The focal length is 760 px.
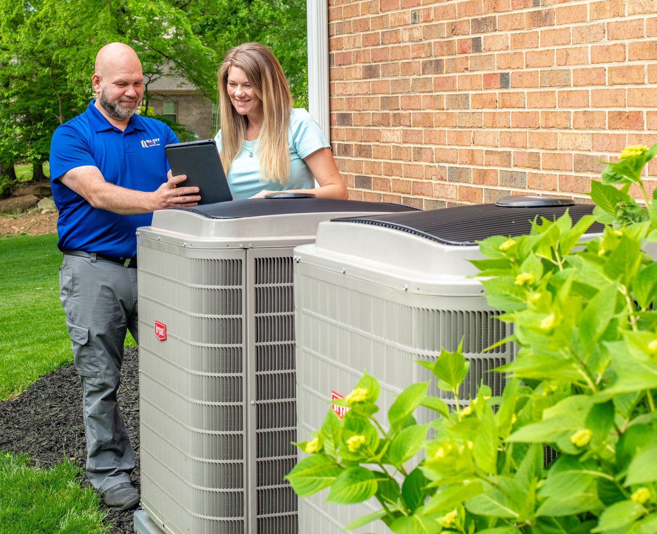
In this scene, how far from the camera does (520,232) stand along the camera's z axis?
67.5 inches

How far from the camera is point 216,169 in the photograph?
3.04m

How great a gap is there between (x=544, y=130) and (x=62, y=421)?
3.81m

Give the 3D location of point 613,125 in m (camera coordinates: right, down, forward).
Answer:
(1.22, -0.61, 3.28)

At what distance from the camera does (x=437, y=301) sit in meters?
1.49

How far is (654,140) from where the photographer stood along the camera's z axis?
3.10 m

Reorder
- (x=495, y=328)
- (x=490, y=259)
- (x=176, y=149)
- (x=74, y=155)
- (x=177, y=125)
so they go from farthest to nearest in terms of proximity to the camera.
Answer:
1. (x=177, y=125)
2. (x=74, y=155)
3. (x=176, y=149)
4. (x=495, y=328)
5. (x=490, y=259)

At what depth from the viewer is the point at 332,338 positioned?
1857 millimetres

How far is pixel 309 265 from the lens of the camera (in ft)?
6.37

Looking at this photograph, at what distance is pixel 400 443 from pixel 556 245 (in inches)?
14.9

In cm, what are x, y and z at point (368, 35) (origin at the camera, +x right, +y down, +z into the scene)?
(26, -150, 496)

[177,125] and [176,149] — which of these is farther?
[177,125]

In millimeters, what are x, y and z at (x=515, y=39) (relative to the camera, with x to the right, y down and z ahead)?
(926, -1128, 3783)

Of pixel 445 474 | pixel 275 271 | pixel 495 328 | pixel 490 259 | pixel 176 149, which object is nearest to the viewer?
pixel 445 474

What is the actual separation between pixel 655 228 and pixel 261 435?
1734mm

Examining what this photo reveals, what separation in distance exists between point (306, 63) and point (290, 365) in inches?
731

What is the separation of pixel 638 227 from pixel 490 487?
0.45 meters

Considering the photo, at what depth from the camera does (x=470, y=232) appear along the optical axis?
1.69 meters

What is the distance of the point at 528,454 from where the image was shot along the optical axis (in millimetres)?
933

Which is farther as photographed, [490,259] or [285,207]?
[285,207]

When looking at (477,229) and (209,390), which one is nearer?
(477,229)

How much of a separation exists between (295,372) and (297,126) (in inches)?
56.4

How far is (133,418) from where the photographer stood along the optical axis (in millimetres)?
5285
